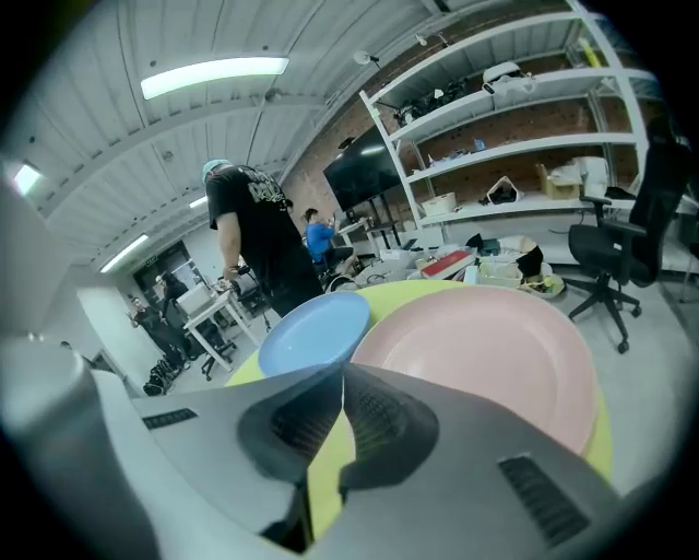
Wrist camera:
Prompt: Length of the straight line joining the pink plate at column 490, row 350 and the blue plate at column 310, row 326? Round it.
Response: Around 0.3m, point to point.

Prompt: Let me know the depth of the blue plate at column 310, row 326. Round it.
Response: 0.4m.

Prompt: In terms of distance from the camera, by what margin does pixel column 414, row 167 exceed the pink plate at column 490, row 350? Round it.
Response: 1.5m farther.

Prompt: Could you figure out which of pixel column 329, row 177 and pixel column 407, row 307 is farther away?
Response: Farther: pixel column 329, row 177

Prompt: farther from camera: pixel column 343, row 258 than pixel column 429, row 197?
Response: yes

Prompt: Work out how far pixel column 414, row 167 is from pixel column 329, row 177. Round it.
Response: 1.2m or so.

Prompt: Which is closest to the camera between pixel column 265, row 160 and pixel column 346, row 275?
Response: Pixel column 346, row 275 is the nearer one.

